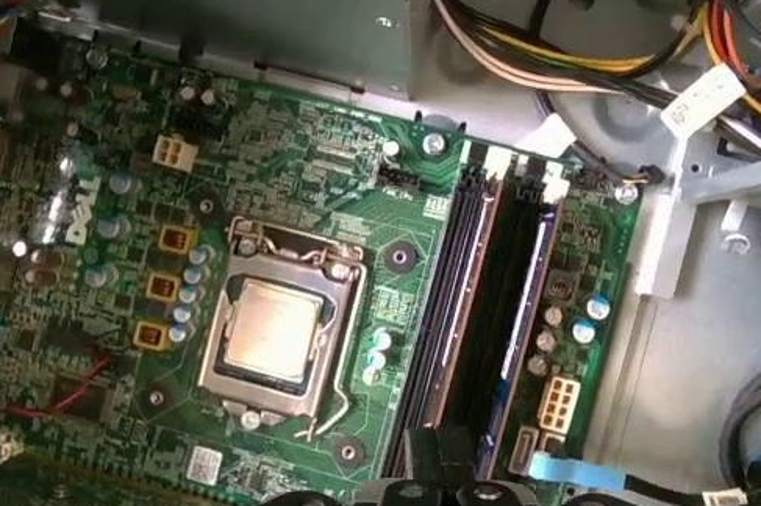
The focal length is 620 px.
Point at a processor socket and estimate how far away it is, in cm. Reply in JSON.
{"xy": [269, 325], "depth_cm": 22.6}
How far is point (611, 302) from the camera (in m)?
0.226
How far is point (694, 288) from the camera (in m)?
0.241
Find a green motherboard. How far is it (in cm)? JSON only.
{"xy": [278, 161], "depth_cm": 23.1}
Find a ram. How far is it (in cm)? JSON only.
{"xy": [466, 297], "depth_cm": 19.7}
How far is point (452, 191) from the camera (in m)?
0.225
